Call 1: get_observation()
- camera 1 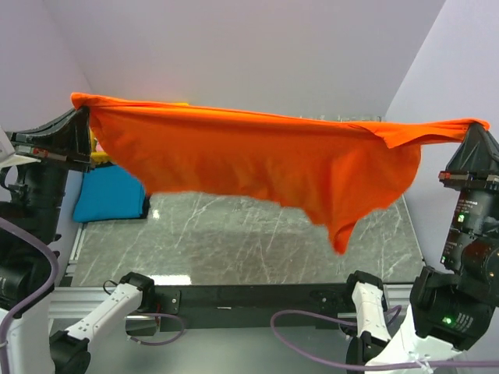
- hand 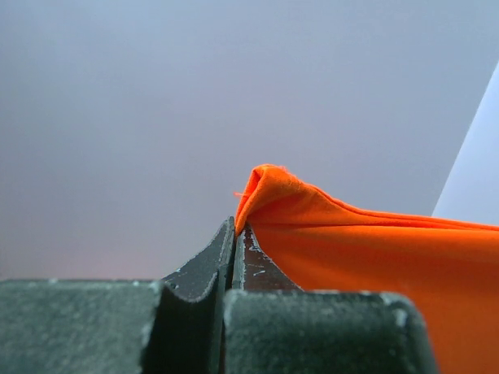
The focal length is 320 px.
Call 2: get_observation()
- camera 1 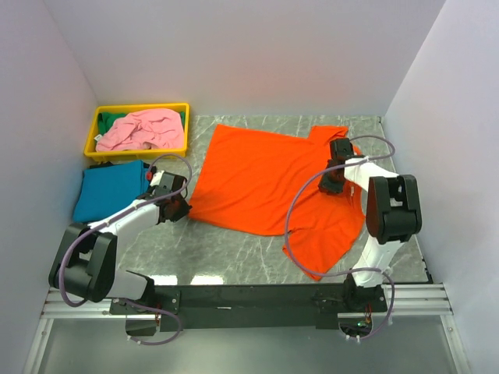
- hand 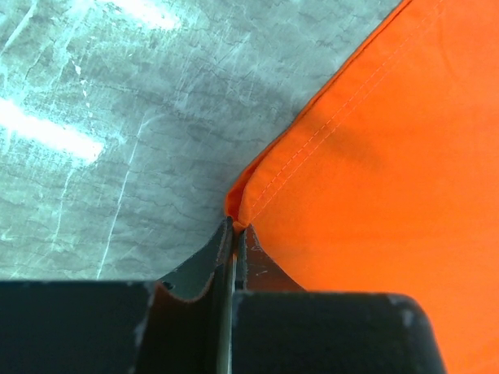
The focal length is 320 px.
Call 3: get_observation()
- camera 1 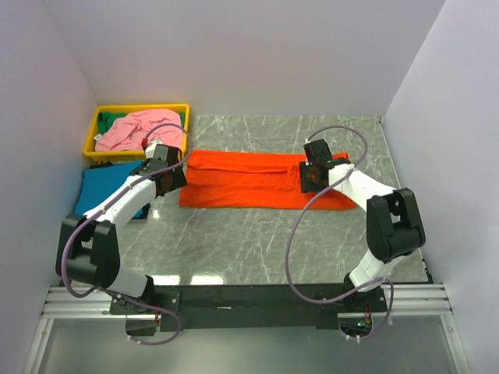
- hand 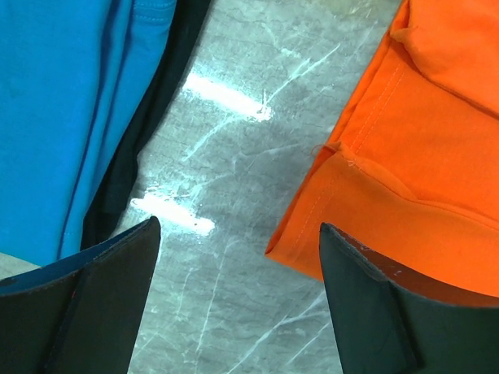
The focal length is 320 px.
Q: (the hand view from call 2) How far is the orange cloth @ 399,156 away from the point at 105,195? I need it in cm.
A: ~15.5 cm
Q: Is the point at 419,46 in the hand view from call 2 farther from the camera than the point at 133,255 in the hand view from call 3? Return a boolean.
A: true
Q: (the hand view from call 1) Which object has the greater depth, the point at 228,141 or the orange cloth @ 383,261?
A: the point at 228,141
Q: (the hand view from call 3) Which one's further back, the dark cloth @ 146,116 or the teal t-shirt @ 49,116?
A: the dark cloth
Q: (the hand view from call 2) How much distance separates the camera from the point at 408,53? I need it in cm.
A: ~16.0 cm
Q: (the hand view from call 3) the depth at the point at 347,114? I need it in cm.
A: ~22.0 cm
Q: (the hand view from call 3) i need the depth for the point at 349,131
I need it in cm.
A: ~22.0 cm
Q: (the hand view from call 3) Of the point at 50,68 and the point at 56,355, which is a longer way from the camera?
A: the point at 50,68
